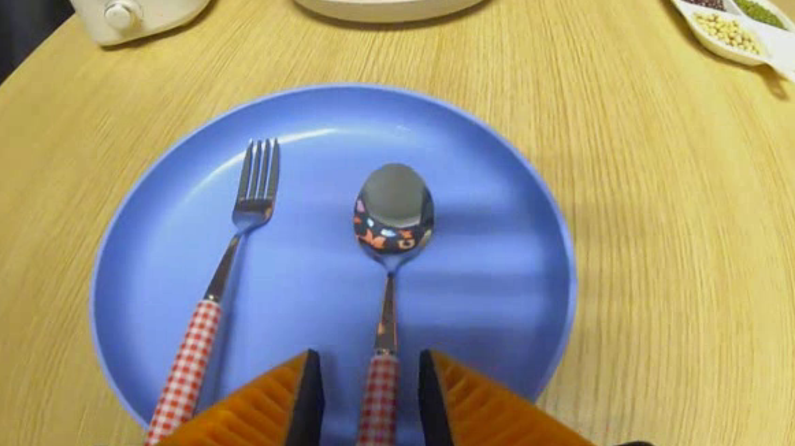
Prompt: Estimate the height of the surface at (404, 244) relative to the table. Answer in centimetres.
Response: Its height is 1.8 centimeters.

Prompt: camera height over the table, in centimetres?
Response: The camera is at 19.8 centimeters.

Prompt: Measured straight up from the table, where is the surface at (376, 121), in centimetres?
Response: It's 1.6 centimeters up.

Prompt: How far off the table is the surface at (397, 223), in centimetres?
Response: It's 2.6 centimeters up.

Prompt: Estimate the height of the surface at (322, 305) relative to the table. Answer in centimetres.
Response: It's 0.0 centimeters up.

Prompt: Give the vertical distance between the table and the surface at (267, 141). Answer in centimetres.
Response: It's 1.5 centimeters up.

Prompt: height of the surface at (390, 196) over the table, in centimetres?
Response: Its height is 3.0 centimeters.

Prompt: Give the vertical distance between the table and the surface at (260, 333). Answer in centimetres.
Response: It's 0.0 centimeters up.

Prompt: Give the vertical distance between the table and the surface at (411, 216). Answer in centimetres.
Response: Its height is 2.6 centimeters.

